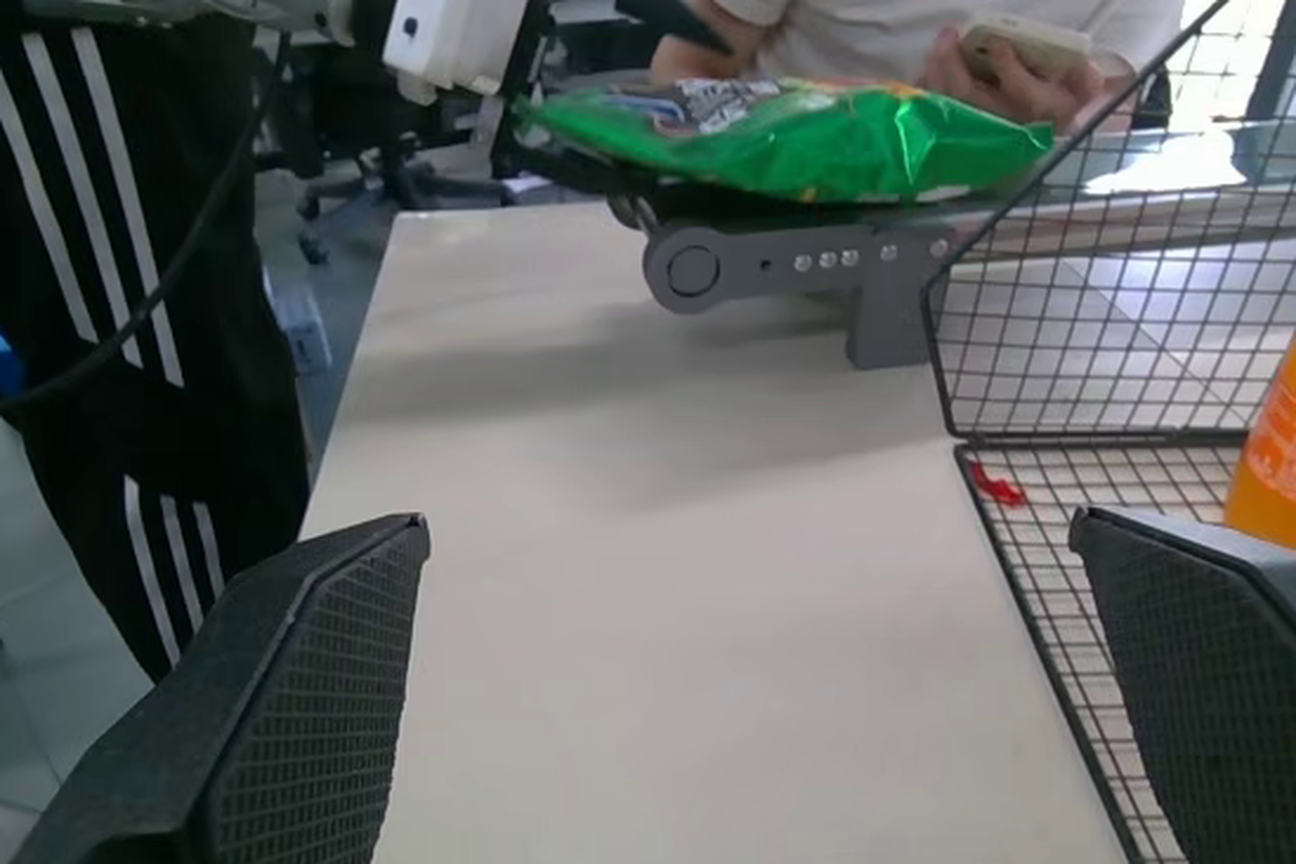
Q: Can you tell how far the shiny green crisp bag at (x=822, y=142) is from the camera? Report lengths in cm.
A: 35.4 centimetres
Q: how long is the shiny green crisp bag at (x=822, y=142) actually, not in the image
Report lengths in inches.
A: 8.0 inches
